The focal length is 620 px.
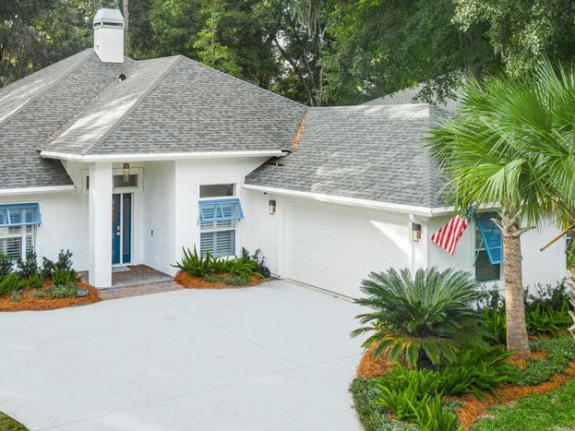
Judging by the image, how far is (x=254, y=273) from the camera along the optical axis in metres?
15.5

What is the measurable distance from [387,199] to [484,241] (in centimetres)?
206

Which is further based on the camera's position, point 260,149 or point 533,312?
point 260,149

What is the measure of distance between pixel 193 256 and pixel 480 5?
986 cm

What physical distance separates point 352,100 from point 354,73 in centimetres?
489

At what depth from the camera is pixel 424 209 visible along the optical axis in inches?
455

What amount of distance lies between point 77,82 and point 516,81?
15231mm

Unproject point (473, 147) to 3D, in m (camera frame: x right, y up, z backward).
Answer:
(1.86, 0.69, -6.24)

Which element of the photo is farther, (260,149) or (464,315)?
(260,149)

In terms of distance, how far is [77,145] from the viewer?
14289 millimetres

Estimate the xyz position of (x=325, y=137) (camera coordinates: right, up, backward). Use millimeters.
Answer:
(1009, 2115, -16511)

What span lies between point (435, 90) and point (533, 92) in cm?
1915

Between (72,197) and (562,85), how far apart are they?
12.4 m

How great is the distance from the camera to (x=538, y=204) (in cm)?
577

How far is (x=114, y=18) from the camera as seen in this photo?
19959 mm

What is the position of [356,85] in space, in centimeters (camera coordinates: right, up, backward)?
(305, 577, -2711)

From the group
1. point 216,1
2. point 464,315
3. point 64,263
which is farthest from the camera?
point 216,1

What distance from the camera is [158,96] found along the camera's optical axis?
16.4 m

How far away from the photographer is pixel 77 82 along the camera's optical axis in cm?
1854

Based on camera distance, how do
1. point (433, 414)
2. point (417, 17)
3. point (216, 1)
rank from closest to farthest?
point (433, 414) → point (417, 17) → point (216, 1)

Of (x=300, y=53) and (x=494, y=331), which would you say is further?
(x=300, y=53)

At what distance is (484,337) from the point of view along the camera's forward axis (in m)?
10.5

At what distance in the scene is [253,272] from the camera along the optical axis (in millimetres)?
15534
